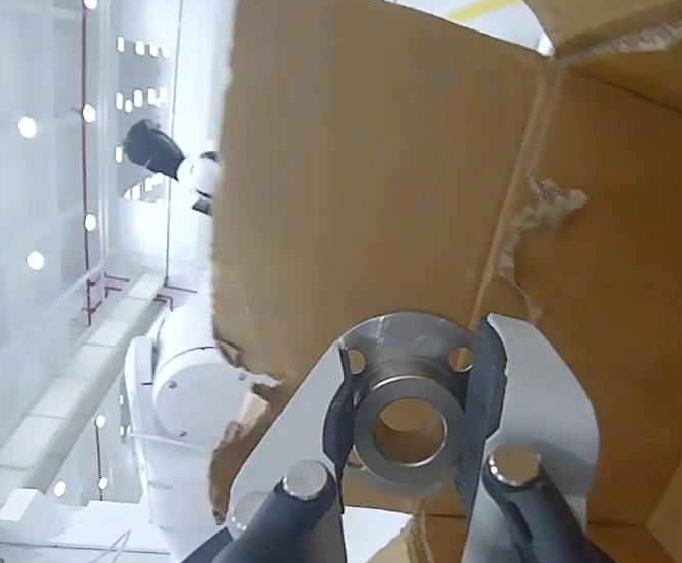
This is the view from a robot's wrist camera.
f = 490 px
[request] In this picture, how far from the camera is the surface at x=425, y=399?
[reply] 12.2 centimetres
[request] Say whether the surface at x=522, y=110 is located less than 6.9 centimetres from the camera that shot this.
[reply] No
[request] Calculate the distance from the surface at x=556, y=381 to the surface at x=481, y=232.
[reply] 9.3 centimetres
